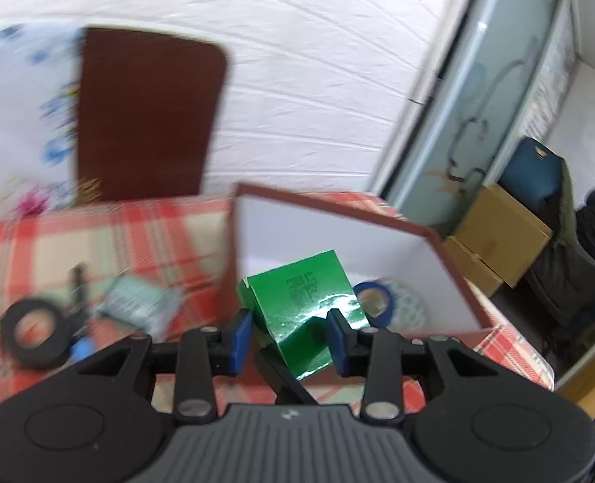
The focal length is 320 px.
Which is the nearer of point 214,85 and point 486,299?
point 214,85

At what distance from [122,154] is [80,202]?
0.300 ft

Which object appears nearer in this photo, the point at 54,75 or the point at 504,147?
the point at 54,75

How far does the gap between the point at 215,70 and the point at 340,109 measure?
29.1 centimetres

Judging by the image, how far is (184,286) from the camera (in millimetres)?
327

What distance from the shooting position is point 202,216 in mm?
425

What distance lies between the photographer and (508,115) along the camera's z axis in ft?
3.59

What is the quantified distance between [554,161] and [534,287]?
64.1cm

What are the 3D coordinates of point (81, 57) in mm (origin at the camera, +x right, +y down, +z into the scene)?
(-244, -211, 254)

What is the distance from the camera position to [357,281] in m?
0.44

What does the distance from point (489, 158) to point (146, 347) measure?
153.8 cm

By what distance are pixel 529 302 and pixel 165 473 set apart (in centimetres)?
219.1

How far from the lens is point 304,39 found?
439 mm

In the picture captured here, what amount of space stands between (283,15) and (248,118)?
179mm

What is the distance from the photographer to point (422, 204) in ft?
3.47

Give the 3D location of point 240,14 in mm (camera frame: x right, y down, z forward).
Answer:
(-77, -316, 354)

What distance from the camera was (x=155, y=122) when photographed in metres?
0.37

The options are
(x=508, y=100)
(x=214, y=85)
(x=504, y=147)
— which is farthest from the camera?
(x=504, y=147)

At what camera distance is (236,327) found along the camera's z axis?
11.2 centimetres

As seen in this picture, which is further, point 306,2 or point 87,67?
point 306,2

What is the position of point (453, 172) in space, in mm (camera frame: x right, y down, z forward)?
(584, -258, 1067)

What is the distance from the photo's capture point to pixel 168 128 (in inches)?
15.31

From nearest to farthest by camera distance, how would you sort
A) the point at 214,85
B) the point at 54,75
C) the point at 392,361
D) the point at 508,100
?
the point at 392,361, the point at 54,75, the point at 214,85, the point at 508,100
